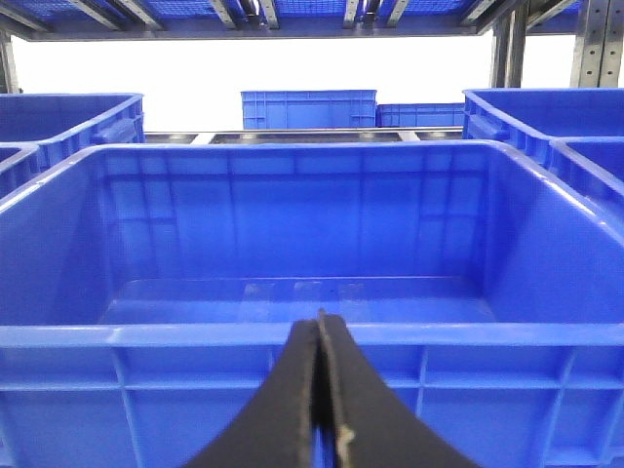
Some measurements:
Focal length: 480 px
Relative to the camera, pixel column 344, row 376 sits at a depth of 8.5 centimetres.
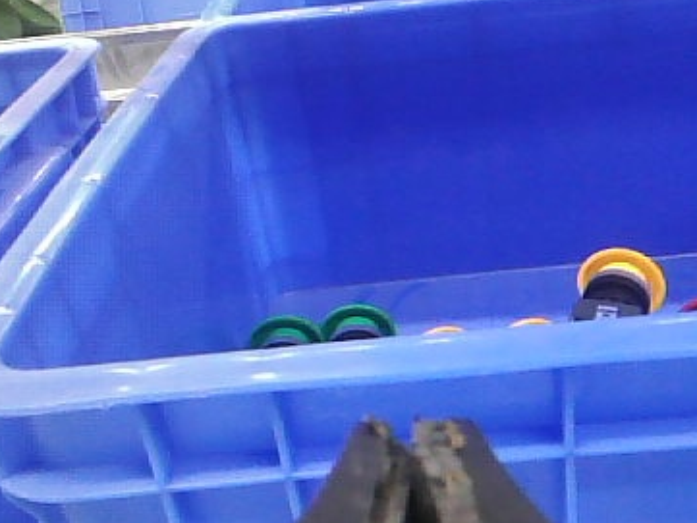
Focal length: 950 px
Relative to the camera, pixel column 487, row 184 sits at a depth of 50.2 centimetres.
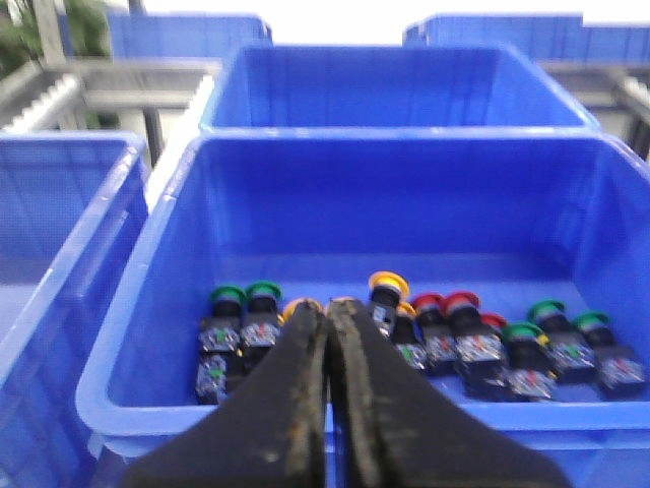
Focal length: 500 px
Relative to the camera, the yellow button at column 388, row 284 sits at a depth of 46.6 centimetres.
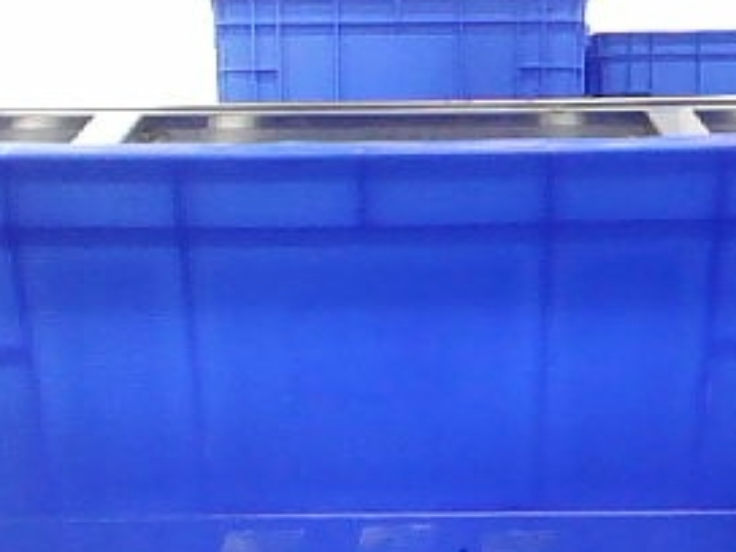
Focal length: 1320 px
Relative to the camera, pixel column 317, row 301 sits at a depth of 51.0 centimetres.
